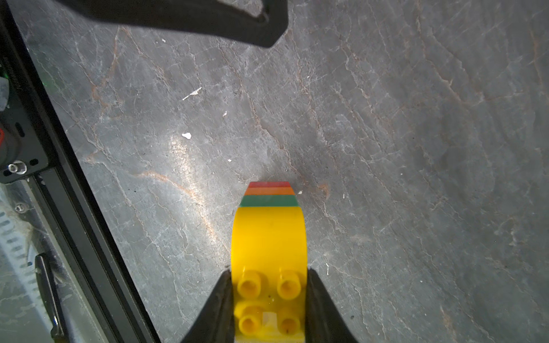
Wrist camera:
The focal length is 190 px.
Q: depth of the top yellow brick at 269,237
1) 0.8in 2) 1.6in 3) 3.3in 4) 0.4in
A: 3
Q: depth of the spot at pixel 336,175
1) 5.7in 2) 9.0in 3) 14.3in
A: 2
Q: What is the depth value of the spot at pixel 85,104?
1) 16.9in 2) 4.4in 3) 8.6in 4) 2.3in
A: 3
